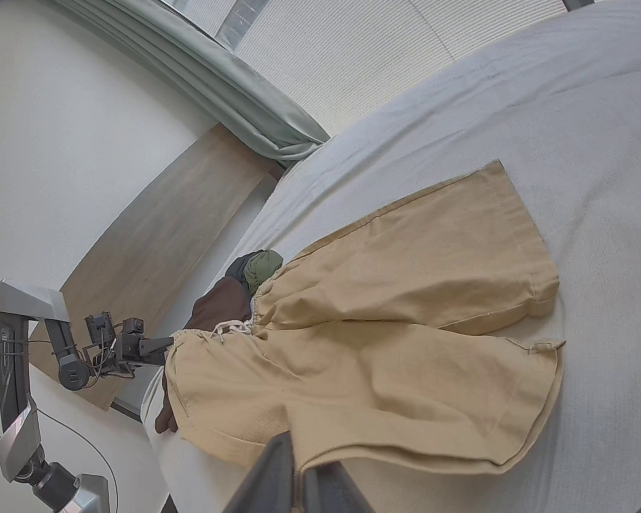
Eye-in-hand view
What is the distance between the surface at <488, 148> and the surface at <451, 382>, measured point to point?
Options: 36.0 cm | 54.9 cm

36.0 cm

Which has the larger distance to the camera, the surface at <248, 72> or the surface at <451, 382>?
Options: the surface at <248, 72> | the surface at <451, 382>

the surface at <248, 72>

Depth of the surface at <187, 347> from the viewer?
Options: 33.2 cm | 136.0 cm | 67.2 cm | 275.0 cm

33.2 cm

